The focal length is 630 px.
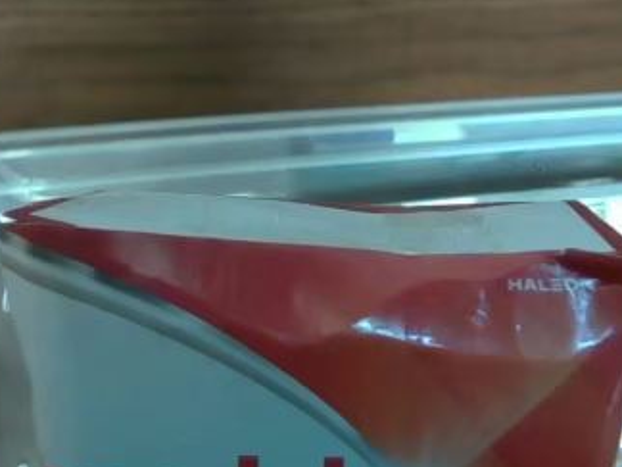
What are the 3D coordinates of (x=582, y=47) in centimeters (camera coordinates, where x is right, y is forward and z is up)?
(12.2, 27.8, 8.3)

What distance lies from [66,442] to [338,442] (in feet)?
0.090

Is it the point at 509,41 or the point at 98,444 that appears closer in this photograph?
the point at 98,444

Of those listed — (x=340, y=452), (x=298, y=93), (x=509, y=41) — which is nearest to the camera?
(x=340, y=452)

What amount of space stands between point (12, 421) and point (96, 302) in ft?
0.619

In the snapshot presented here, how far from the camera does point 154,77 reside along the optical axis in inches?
9.40

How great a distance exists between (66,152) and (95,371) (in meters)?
0.093

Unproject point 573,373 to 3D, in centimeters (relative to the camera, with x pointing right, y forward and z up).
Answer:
(2.7, 6.3, -1.4)

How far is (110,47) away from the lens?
0.236 metres

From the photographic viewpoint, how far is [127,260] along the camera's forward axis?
0.201 feet

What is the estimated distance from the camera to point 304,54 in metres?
0.251

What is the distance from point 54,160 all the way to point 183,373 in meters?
0.100

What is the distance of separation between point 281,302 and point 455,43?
231 mm

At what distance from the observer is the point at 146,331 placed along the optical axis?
0.061 metres

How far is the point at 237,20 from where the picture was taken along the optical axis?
0.247m

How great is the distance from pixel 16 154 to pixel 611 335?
0.124 m

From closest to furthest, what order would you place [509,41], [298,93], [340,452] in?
1. [340,452]
2. [298,93]
3. [509,41]

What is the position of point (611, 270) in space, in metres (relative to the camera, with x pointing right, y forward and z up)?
(0.031, 0.064, -0.004)

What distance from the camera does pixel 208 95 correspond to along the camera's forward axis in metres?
0.242

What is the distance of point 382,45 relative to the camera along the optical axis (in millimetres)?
259

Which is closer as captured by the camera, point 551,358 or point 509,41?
point 551,358

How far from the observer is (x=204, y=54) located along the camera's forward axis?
0.798ft
